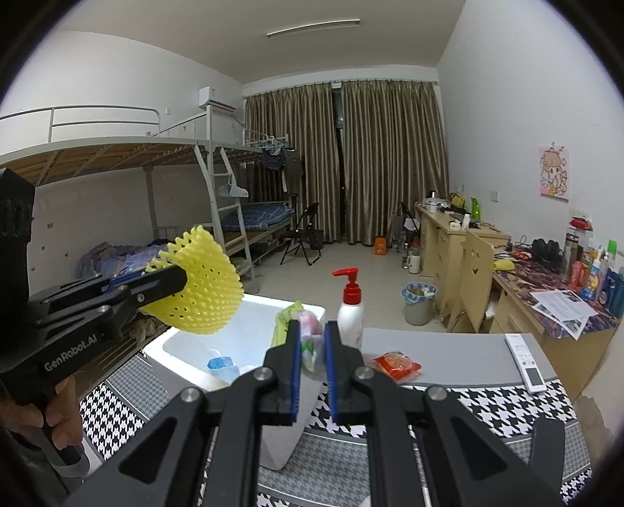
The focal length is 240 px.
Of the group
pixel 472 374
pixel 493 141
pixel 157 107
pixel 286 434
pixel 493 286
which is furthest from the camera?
pixel 157 107

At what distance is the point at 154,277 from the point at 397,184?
3764mm

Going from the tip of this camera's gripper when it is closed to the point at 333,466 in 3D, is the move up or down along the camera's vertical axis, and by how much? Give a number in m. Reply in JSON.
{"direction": "down", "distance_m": 0.224}

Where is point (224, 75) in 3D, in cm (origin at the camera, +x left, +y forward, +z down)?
(149.7, 288.4, -323.4)

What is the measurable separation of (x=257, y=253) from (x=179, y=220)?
1.161 m

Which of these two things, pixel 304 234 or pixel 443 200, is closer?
pixel 443 200

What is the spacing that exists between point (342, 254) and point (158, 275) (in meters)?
3.363

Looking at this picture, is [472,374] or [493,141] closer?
[472,374]

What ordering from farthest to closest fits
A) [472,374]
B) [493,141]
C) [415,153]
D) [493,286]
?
[415,153] > [493,141] > [493,286] > [472,374]

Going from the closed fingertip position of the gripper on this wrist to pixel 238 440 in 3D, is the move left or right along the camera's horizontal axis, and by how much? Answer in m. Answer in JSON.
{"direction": "left", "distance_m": 0.021}

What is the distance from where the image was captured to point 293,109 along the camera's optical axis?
11.059 feet

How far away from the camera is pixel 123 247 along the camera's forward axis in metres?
1.670

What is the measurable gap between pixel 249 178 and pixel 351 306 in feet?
13.639

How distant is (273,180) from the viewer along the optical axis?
3.881m

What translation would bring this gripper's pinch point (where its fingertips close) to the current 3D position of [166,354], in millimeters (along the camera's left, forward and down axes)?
(165, 91, 64)

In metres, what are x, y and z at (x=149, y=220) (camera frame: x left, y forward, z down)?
(1.828, 2.211, -0.505)

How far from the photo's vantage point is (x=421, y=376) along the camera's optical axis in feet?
1.204

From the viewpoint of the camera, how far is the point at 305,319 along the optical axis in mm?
118

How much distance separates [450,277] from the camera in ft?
5.216

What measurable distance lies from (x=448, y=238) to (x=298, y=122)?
311.4 centimetres

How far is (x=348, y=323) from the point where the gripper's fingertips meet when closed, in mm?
223

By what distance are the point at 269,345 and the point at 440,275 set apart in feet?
6.035

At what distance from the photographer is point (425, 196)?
3.323 meters

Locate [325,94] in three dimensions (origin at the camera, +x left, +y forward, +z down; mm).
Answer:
(-207, 3164, -2774)

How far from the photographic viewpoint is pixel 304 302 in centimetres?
215.7

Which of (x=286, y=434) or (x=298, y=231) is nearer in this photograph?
(x=286, y=434)

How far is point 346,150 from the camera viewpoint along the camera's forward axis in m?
3.426
